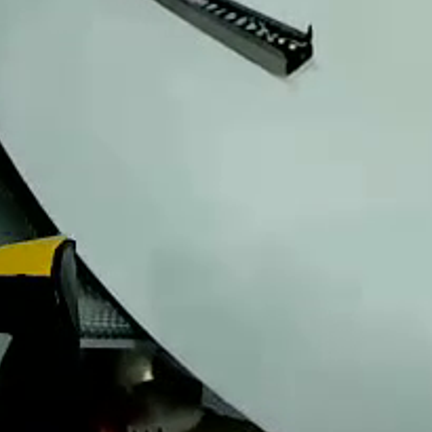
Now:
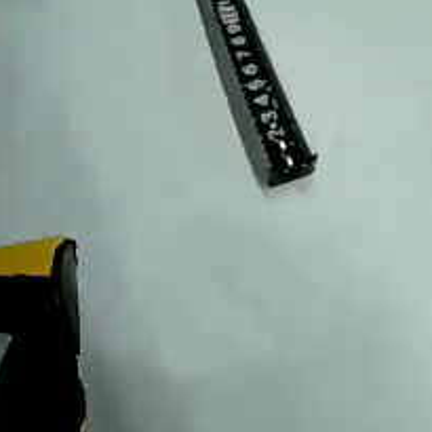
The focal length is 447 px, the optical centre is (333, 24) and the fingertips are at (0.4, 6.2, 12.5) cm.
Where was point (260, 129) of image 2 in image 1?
[260, 42]
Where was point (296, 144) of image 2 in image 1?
[292, 38]
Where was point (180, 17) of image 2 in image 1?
[154, 20]
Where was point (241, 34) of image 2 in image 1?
[211, 3]
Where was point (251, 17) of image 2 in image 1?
out of view
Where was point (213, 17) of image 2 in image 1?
[183, 5]
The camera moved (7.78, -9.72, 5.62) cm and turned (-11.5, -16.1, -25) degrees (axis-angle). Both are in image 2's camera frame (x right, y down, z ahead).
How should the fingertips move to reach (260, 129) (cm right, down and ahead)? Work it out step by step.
Match in image 1: (260, 42)
Lens distortion: small
Corrected for the turn = (260, 42) rotated by (11.5, 16.1, 25) degrees = (402, -52)
Parallax in y = -52 - 129 = -181 px
Pixels from centre = -52 - 24 = -76 px
Depth = (focal length · move down - pixels from centre · move ahead) / parallax = (447 · (-9.72) - (-76) · 5.62) / (-181) = (-4344.84 - (-427.12)) / (-181) = -3917.72 / (-181) = 21.6 cm
Right of the camera = (x - centre x) · depth / focal length = (260 - 333) · 21.6 / 447 = -3.5 cm
Down from the camera = (y - centre y) · depth / focal length = (129 - 24) · 21.6 / 447 = 5.1 cm
From the fingertips = (right, down, depth) - fingertips = (-3.5, 5.1, 21.6) - (0.4, 6.2, 12.5) = (-3.9, -1.1, 9.1) cm
Would the fingertips close on that exact spot? no
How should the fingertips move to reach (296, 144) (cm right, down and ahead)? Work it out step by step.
Match in image 1: (292, 38)
Lens distortion: small
Corrected for the turn = (292, 38) rotated by (11.5, 16.1, 25) degrees = (433, -42)
Parallax in y = -42 - 144 = -186 px
Pixels from centre = -42 - 24 = -66 px
Depth = (focal length · move down - pixels from centre · move ahead) / parallax = (447 · (-9.72) - (-66) · 5.62) / (-186) = (-4344.84 - (-370.92)) / (-186) = -3973.92 / (-186) = 21.4 cm
Right of the camera ≈ -1.8 cm
Down from the camera ≈ 5.9 cm
From the fingertips = (right, down, depth) - fingertips = (-1.8, 5.9, 21.4) - (0.4, 6.2, 12.5) = (-2.2, -0.3, 8.9) cm
Would the fingertips close on that exact spot? no
